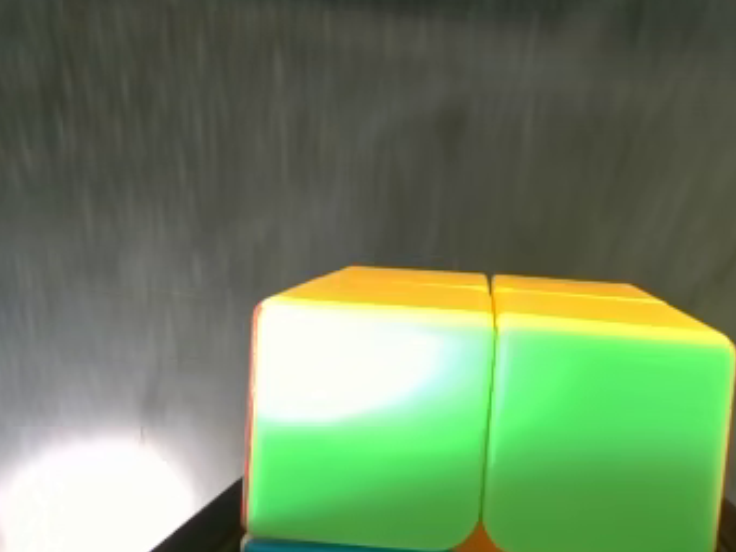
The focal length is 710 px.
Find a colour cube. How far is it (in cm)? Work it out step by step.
Position in the image: (490, 414)
Edges: (248, 455), (721, 482)
Size in pixels = sqrt((721 - 248)**2 + (482 - 455)**2) = 474 px
True size ~ 5.1 cm
Depth = focal length * true size / size in pixels = 710 * 5.1 / 474 = 7.6 cm
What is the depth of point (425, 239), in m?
0.23
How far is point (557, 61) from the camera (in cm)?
23.8
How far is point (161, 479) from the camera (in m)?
0.21
